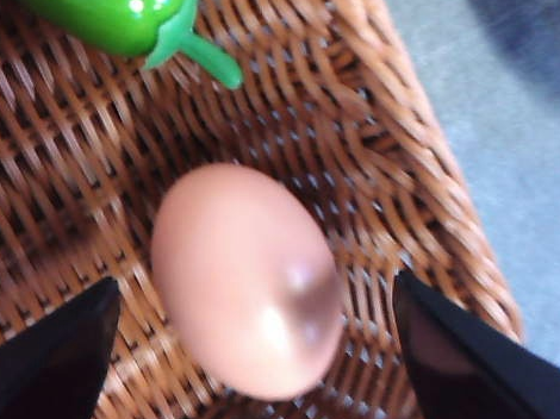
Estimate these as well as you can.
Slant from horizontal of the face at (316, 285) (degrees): 22°
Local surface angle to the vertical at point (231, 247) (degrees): 61°
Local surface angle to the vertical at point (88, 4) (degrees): 49°
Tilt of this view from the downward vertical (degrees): 25°
